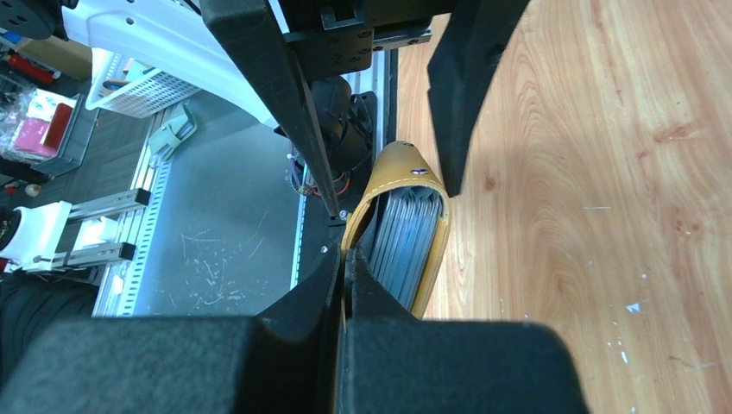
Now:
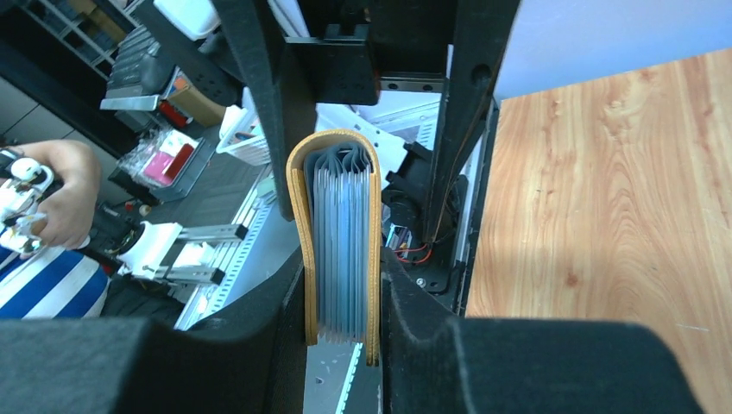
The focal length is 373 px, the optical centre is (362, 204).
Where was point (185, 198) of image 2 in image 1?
[79, 168]
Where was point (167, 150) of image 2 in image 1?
[38, 115]
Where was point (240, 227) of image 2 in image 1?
[140, 191]
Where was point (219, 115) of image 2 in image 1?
[93, 63]
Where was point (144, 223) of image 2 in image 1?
[19, 209]
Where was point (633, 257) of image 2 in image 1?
[543, 150]
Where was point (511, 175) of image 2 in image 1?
[419, 84]
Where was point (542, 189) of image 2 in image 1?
hidden
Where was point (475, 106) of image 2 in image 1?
moved
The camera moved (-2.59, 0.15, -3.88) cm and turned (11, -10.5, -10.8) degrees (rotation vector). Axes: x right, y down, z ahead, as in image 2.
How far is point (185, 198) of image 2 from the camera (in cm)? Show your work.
Match in image 1: (79, 168)
Lens distortion: small
With the camera's turn undone = (79, 168) rotated by (-11, 10.5, 10.8) degrees = (180, 199)
Parallax in x = 180 - 185 = -5 px, too small to triangulate
Estimated depth ~ 333.5 cm
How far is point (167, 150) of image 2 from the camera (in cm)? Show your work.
Match in image 1: (38, 115)
Lens distortion: small
With the camera's turn undone = (38, 115) rotated by (-11, 10.5, 10.8) degrees = (163, 150)
Parallax in x = 163 - 167 = -4 px, too small to triangulate
Estimated depth ~ 342.7 cm
